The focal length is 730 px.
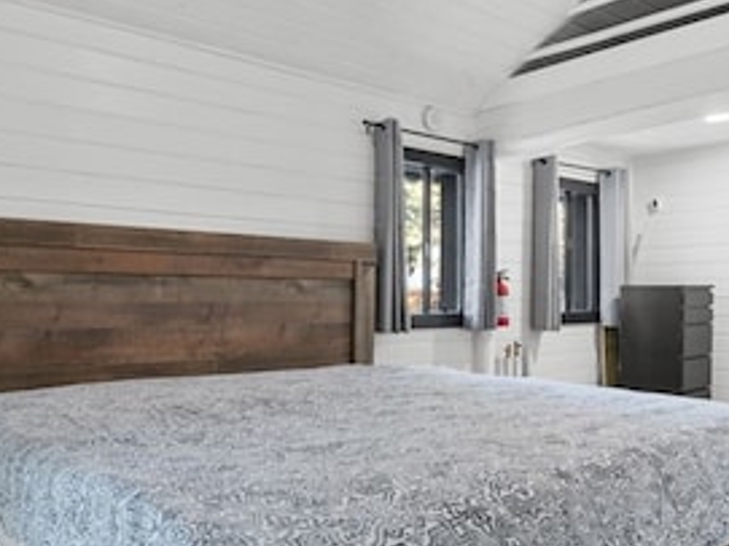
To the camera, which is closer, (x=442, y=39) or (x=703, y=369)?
(x=442, y=39)

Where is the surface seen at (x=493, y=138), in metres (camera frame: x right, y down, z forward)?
(0.77, -0.78, 4.38)

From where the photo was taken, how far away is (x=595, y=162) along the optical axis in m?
5.43

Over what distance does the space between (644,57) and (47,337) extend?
3009mm

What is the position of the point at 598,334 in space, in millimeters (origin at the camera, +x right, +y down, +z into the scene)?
(1748, 474, 5421)

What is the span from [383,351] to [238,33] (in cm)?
180

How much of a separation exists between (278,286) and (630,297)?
285 centimetres

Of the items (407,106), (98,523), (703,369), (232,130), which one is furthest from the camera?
(703,369)

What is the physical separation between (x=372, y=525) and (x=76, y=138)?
239 centimetres

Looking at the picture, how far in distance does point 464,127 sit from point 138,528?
3.63 meters

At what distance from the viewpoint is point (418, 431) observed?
1.88 meters

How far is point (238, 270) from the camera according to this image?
3.35 meters

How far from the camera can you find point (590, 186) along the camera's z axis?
18.3 ft

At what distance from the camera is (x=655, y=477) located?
5.34 ft

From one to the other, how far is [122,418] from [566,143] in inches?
117

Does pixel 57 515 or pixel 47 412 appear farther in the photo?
pixel 47 412

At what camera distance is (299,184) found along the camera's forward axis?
372 cm

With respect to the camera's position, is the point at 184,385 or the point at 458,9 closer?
the point at 184,385

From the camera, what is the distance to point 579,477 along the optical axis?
4.84ft

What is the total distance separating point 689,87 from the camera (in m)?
3.45

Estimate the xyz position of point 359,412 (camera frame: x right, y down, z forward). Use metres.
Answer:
(-0.01, 0.43, 2.22)

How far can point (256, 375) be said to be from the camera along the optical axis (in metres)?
3.04

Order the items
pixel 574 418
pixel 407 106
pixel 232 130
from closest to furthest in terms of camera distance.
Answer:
pixel 574 418
pixel 232 130
pixel 407 106
